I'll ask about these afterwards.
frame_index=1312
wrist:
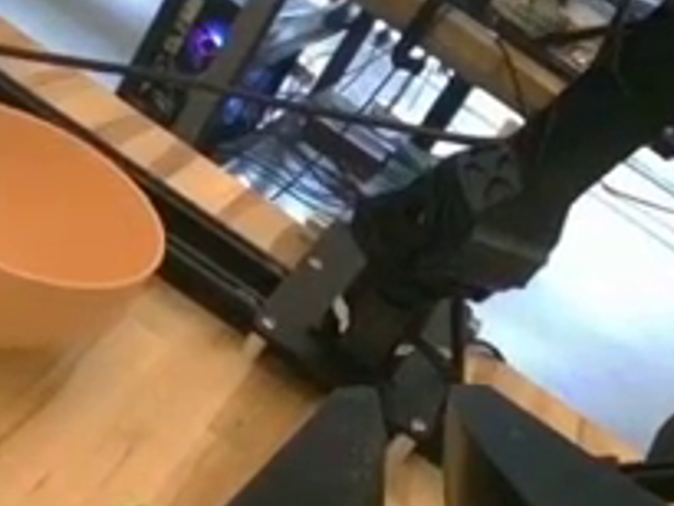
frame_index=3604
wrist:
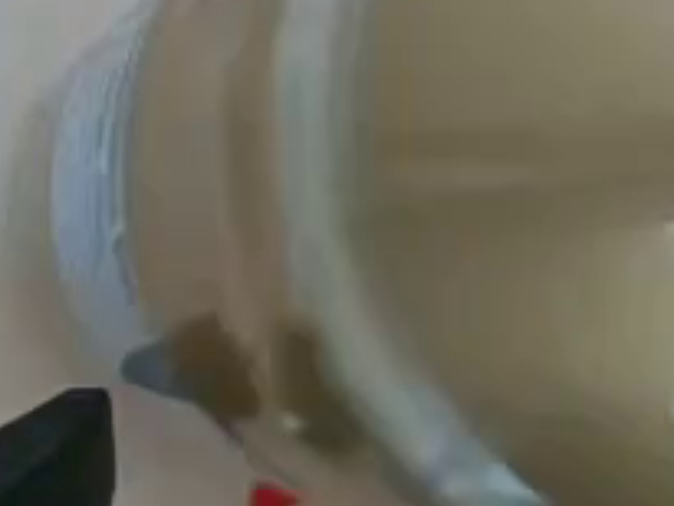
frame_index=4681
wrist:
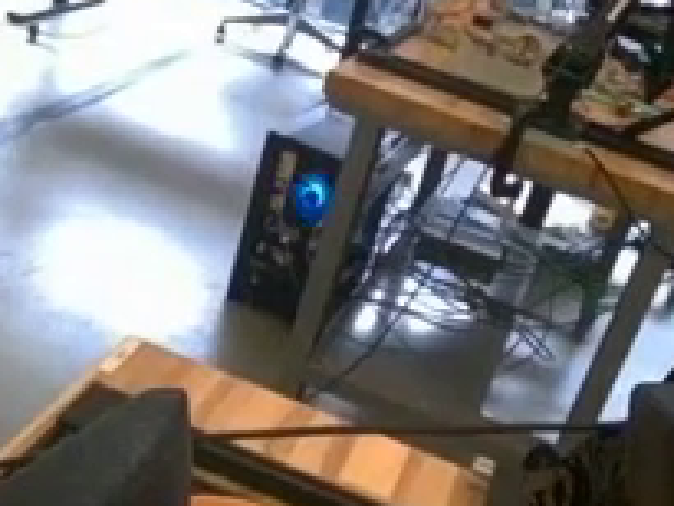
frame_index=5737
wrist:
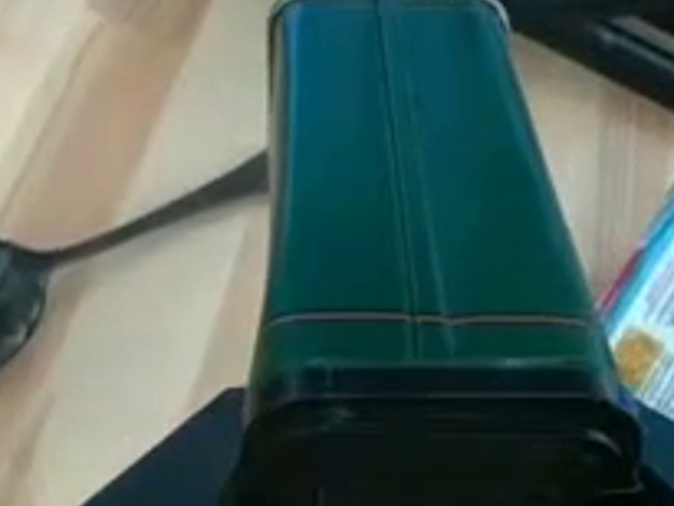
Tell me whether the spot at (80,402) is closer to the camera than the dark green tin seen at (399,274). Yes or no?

No.

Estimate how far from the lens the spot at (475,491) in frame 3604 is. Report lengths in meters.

Approximately 0.06 m.

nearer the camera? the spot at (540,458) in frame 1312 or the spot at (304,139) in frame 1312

The spot at (540,458) in frame 1312.

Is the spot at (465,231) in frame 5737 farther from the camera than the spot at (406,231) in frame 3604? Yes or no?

Yes.

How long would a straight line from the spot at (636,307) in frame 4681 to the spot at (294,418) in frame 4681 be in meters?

Approximately 1.22 m.

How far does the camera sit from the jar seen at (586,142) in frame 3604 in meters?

Approximately 0.06 m.

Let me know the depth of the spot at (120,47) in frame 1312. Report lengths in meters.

Approximately 3.23 m.

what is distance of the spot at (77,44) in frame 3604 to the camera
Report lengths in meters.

Approximately 0.16 m.

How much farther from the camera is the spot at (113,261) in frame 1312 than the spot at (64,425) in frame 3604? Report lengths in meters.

0.45 m.

